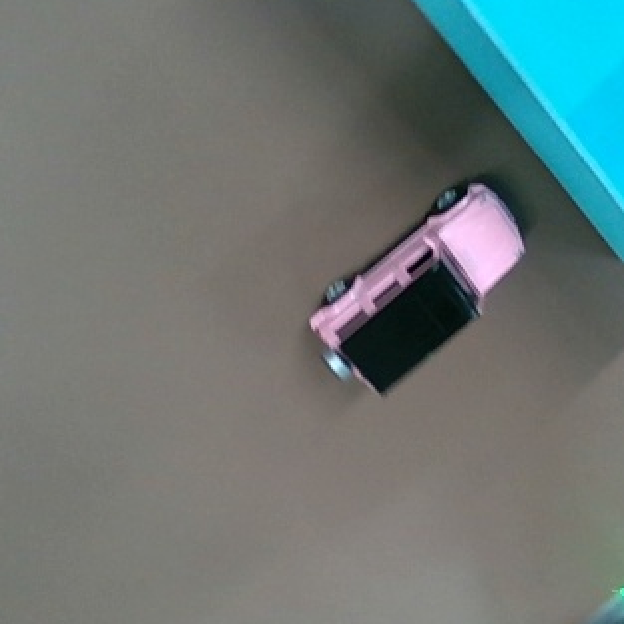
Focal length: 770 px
(1) What's the physical length of the pink jeep toy at x=391, y=313?
Solution: 13.1cm
(2) I'm wondering whether the pink jeep toy at x=391, y=313 is less wide than 4cm. Write 1 for yes and 0 for no.
Solution: 0
